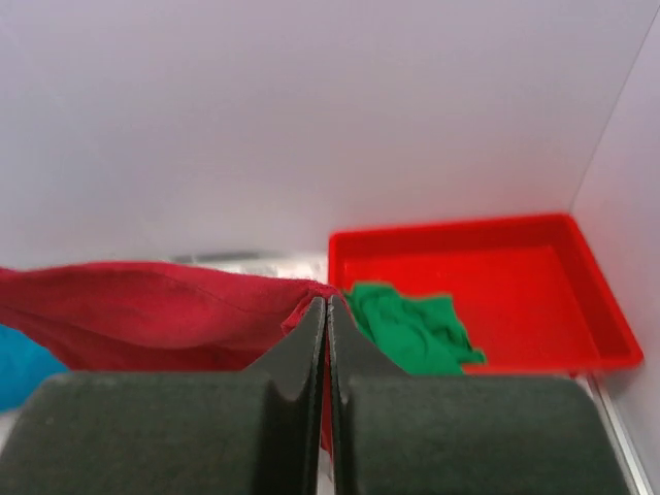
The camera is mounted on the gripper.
Seen from the camera, the green t-shirt @ (407,325) lies at a depth of 59.7 cm.
The scene depth at the red plastic tray @ (516,279) is 73.1 cm.
The z-distance from the camera to point (609,362) is 54.7 cm.
A straight line from point (609,362) to the red plastic tray @ (516,279) would be 21.5 cm long.
The range from the camera to point (325,80) is 56.5 cm.
The range from the camera to point (526,172) is 66.8 cm.
